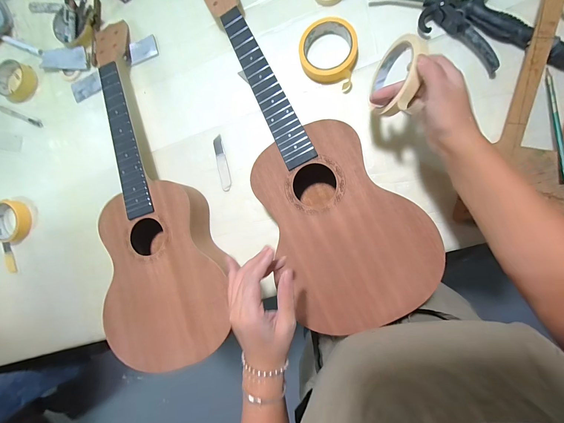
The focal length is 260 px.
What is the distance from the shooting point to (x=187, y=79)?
506 millimetres

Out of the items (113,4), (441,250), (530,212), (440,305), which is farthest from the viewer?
(113,4)

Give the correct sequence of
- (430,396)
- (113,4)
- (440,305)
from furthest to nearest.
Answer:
1. (113,4)
2. (440,305)
3. (430,396)

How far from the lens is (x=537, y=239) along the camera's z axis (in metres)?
0.260

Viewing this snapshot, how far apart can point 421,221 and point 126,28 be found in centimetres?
63.7

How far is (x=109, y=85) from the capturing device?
1.527 feet

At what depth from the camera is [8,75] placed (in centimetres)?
56.2

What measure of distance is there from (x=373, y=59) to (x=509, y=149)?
0.250m

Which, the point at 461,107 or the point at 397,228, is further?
the point at 397,228

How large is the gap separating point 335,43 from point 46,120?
0.605m

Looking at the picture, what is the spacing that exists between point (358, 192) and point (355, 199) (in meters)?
0.011

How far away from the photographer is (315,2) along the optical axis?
0.460m

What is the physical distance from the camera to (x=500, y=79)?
0.405 metres

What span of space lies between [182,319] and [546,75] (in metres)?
0.666

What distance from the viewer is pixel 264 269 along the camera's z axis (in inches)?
11.11

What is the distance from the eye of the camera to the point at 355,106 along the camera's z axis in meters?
0.445

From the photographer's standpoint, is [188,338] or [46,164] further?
[46,164]

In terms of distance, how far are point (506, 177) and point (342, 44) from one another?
0.332m

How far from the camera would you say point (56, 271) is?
2.013ft

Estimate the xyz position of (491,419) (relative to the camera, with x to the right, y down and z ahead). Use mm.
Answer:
(116, 115, 145)

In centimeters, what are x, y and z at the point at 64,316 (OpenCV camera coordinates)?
(-56.2, 27.2, 68.0)

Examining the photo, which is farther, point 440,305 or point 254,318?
point 440,305

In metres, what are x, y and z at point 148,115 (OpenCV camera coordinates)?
(-0.258, -0.187, 0.510)
